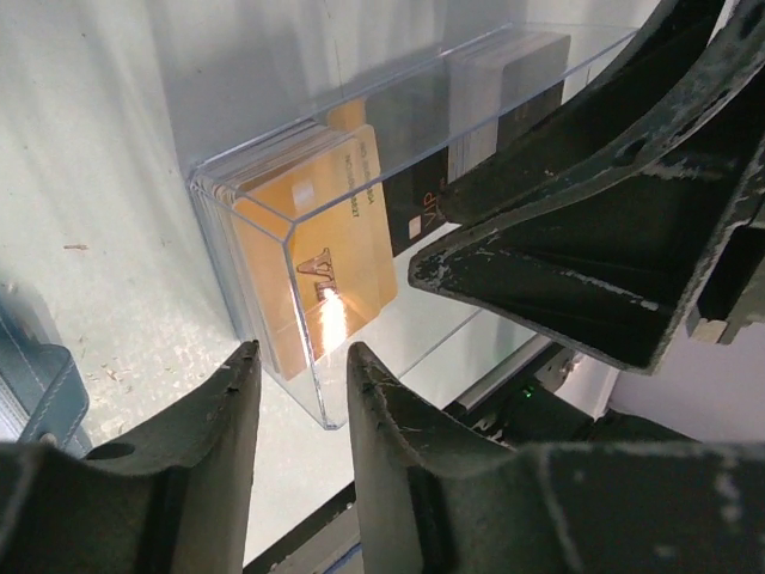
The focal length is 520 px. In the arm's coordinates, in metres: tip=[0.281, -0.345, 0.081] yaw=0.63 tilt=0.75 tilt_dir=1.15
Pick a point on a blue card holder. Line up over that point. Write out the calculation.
Blue card holder: pixel (35, 365)
Spot straight below the gripper: (185, 263)
Offset right in the picture ≈ -0.060 m
Offset up in the picture ≈ -0.017 m
Picture right, in the arm's axes = (cos(yaw), sin(yaw)) = (cos(0.63), sin(0.63)) = (0.808, 0.589)
Picture up, in the arm's axes = (-sin(yaw), cos(yaw)) = (-0.589, 0.808)
Move = offset right × picture right + offset up × picture up = -0.060 × (0.808, 0.589) + (-0.017) × (-0.589, 0.808) = (-0.038, -0.049) m
New position = tip + move = (0.281, -0.345) + (-0.038, -0.049) = (0.243, -0.394) m
Distance to move = √((-0.038)² + (-0.049)²) = 0.062 m
Lined up before moving (within 0.02 m)? 0.062 ≥ 0.02, so no
